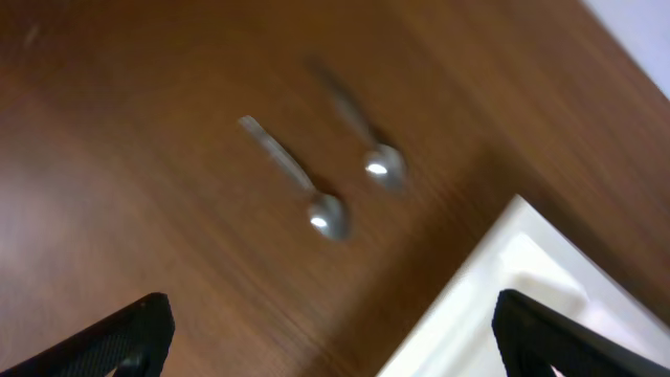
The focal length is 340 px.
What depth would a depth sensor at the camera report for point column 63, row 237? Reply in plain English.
That's 26.9 centimeters.
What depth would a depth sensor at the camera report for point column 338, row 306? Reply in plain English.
That's 28.8 centimeters.
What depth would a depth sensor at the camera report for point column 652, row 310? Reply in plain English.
That's 31.6 centimeters.
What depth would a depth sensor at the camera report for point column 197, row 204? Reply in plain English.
That's 28.1 centimeters.
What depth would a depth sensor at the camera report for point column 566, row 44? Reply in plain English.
That's 32.1 centimeters.
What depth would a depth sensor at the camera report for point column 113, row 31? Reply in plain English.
That's 28.1 centimeters.
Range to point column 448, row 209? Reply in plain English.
Its depth is about 30.1 centimeters.
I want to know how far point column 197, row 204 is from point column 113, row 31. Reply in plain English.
roughly 16.1 centimeters
